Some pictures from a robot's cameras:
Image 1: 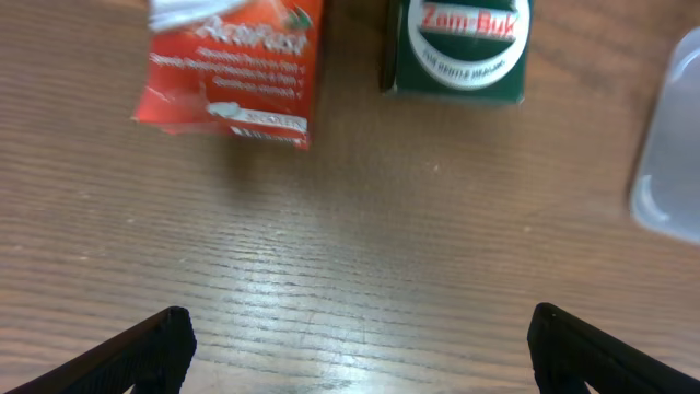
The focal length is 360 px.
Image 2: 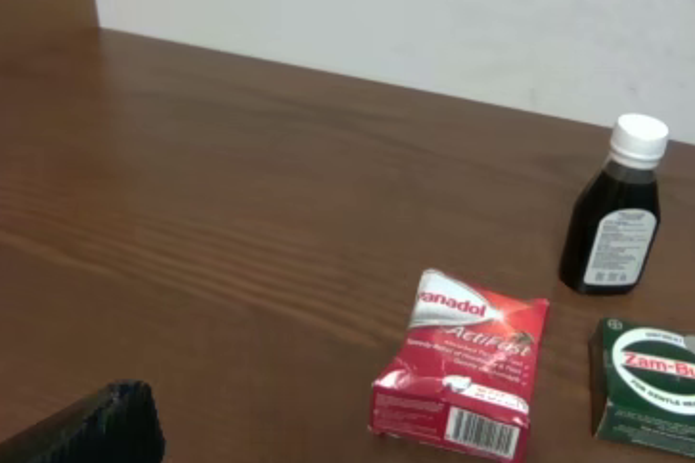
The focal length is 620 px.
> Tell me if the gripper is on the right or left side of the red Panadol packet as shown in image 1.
right
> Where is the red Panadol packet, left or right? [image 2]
right
